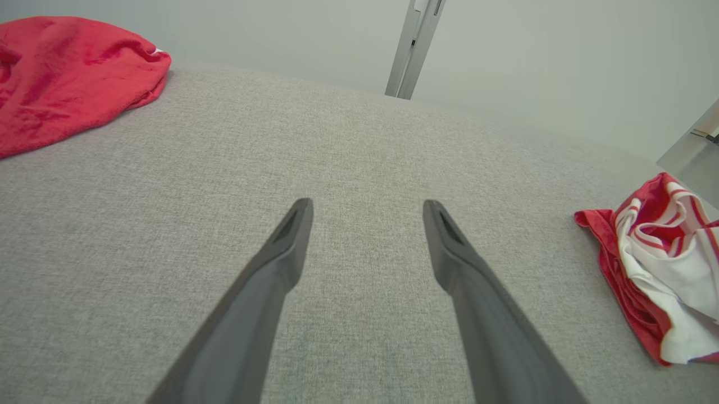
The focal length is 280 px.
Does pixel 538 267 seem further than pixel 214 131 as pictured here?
No

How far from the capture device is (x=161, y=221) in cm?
17.8

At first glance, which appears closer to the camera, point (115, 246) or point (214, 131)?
point (115, 246)

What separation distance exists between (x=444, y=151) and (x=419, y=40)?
0.488 m

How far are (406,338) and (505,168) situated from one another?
0.794 feet

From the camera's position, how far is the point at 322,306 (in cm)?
16.5

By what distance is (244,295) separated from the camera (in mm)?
66

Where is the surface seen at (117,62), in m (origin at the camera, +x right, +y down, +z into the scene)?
(-0.245, -0.133, 0.264)

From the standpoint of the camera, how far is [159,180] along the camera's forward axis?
20.2cm

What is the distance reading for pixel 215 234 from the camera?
0.592 ft

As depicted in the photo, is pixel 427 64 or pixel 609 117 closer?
pixel 427 64

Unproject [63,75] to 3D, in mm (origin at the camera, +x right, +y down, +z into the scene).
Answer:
(-273, -108, 234)

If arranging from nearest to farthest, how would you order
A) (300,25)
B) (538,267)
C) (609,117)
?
(538,267)
(300,25)
(609,117)

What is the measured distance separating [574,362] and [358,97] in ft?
1.207

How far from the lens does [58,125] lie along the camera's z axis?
0.690 ft

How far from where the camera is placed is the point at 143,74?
0.278m

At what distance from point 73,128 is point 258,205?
177 millimetres

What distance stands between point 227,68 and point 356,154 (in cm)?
25.8

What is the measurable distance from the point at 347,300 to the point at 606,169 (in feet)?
1.518

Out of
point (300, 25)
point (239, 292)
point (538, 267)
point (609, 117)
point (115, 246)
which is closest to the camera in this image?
point (239, 292)

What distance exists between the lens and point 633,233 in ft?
0.706

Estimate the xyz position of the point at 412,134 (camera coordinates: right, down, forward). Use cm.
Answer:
(6.6, -7.2, 33.5)

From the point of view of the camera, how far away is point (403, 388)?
0.146m
